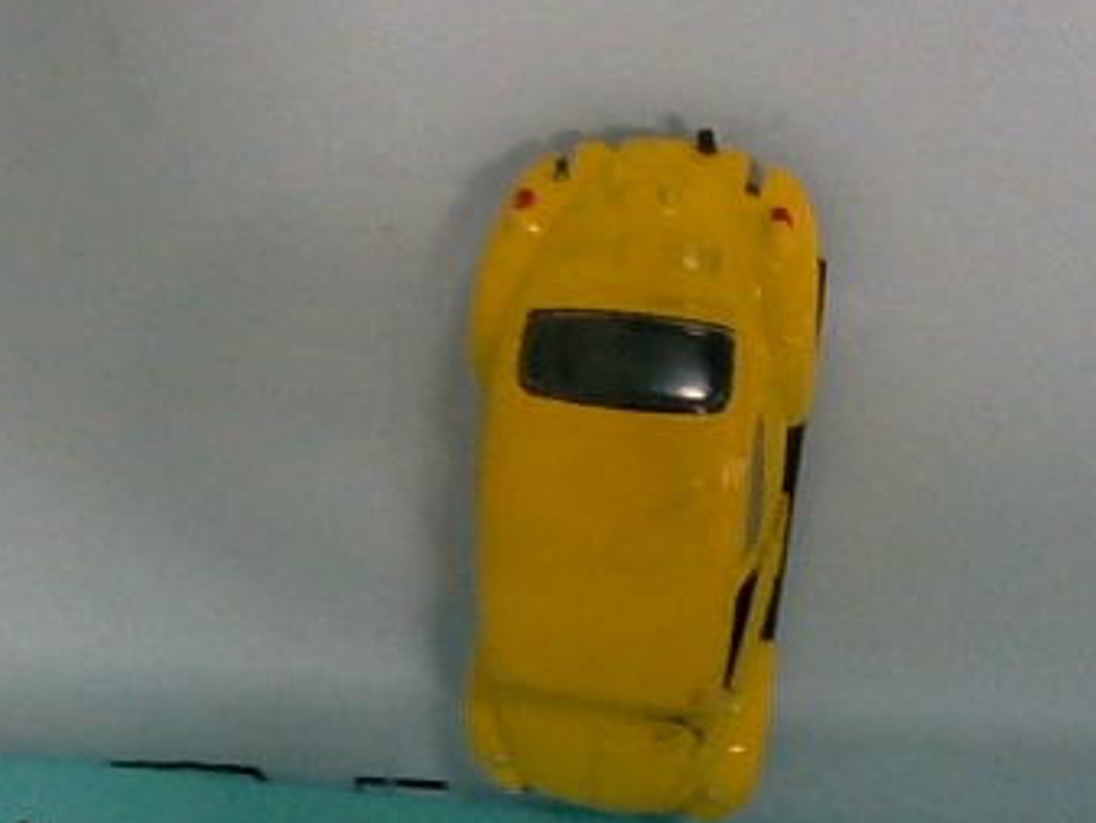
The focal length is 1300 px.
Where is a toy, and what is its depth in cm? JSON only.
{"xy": [645, 460], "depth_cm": 15.9}
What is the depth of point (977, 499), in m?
0.189
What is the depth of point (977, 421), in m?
0.184
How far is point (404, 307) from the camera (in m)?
0.201
